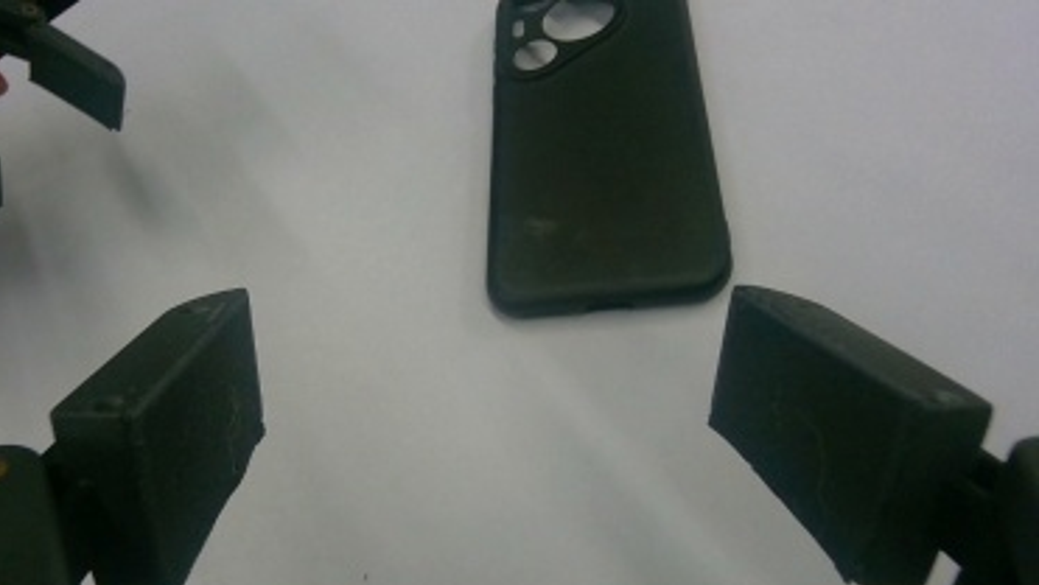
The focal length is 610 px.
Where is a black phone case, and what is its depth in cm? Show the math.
Position in the image: (609, 216)
Endpoints: (494, 158), (712, 158)
Size in pixels = 712 − 494 = 218 px
Real size ≈ 7.6 cm
Distance from the camera = focal length × real size / size in pixels = 610 × 7.6 / 218 = 21.3 cm
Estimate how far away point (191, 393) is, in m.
0.08
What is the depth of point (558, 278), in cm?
19.8
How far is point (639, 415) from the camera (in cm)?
17.9
